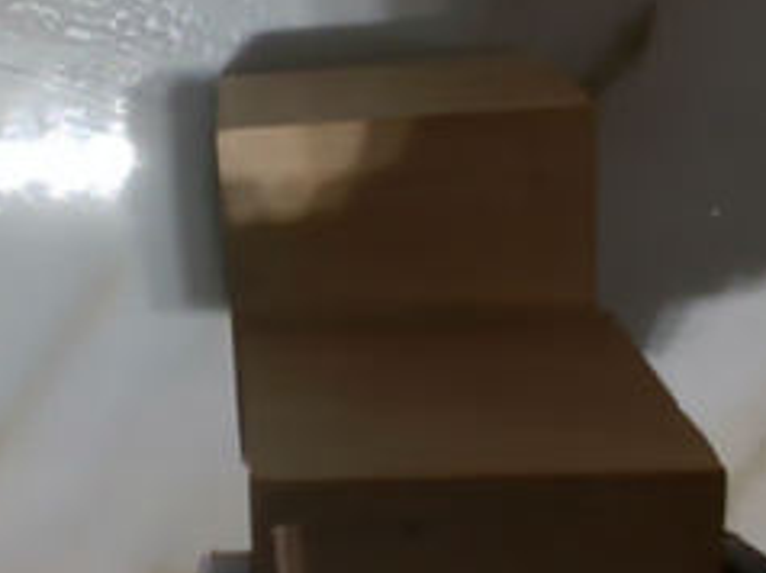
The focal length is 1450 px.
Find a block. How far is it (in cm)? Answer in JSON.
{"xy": [403, 169], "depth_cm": 23.0}
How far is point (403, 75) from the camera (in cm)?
26.7
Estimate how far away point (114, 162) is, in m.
0.291
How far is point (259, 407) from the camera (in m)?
0.209
